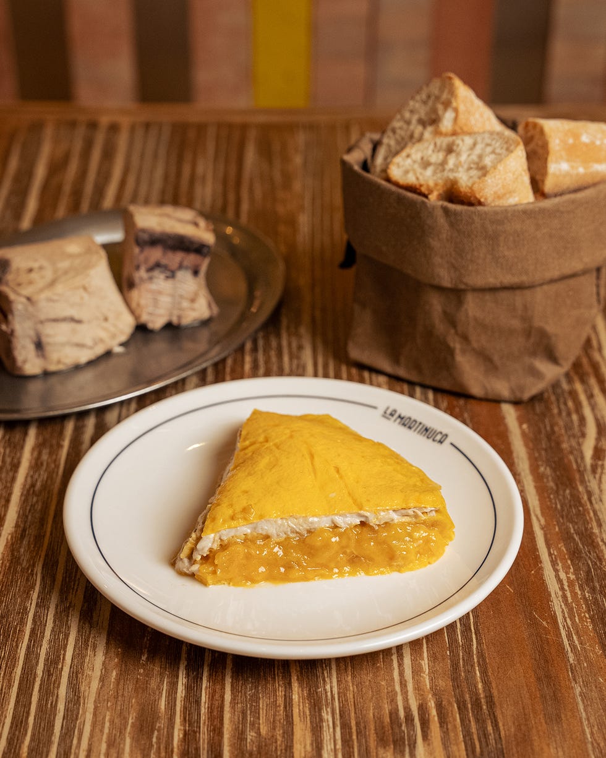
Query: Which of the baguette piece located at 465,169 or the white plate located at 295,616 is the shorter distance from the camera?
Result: The white plate.
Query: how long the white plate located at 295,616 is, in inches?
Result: Around 8.6 in.
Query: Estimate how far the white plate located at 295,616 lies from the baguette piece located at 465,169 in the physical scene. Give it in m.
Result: Around 0.267 m.
